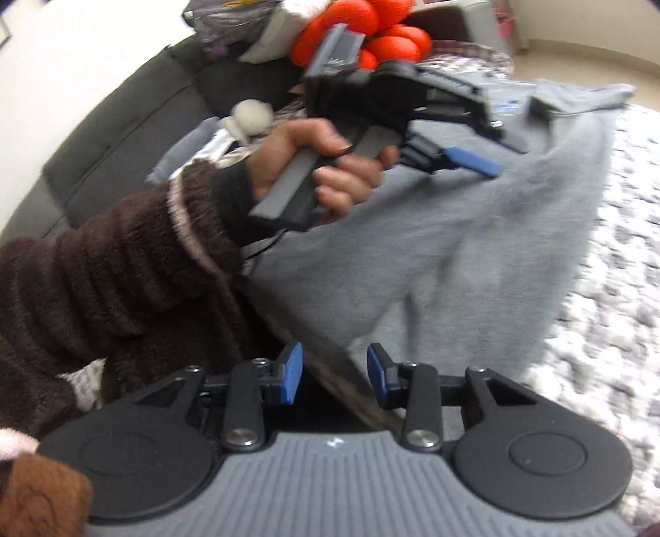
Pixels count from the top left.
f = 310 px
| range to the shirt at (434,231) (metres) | 0.256 |
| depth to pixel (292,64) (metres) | 0.762 |
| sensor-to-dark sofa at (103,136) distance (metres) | 0.628 |
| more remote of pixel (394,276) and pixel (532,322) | pixel (394,276) |
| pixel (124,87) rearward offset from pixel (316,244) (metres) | 0.320 |
